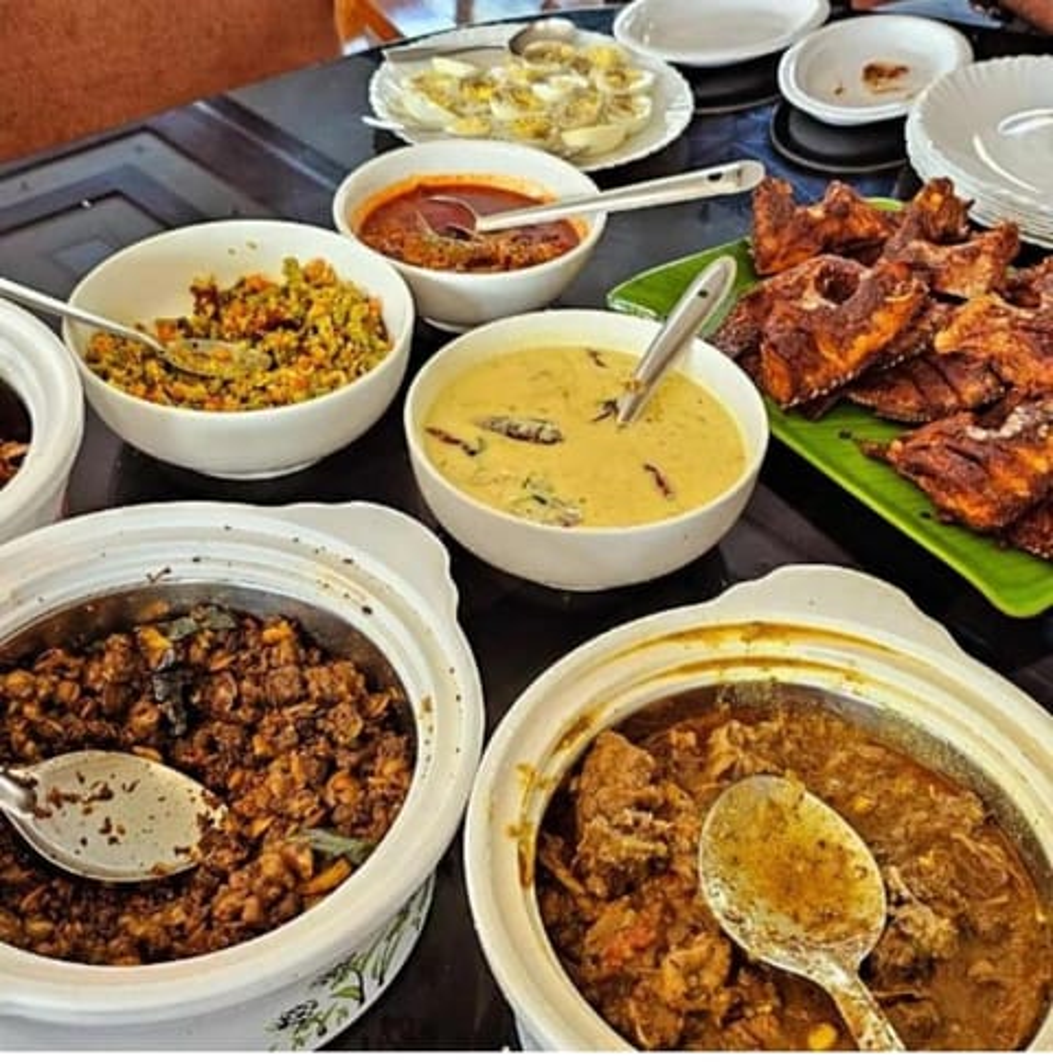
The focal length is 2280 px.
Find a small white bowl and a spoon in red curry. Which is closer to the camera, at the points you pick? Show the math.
Small white bowl: at (584, 542), depth ≈ 97.7 cm
Spoon in red curry: at (602, 202), depth ≈ 119.2 cm
Compare the depths: 97.7 < 119.2
Closer: small white bowl
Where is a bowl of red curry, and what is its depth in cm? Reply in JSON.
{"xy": [459, 257], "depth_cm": 117.5}
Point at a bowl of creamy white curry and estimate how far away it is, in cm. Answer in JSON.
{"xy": [575, 450], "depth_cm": 104.2}
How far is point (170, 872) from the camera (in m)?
0.882
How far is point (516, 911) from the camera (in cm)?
82.4
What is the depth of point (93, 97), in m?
1.604
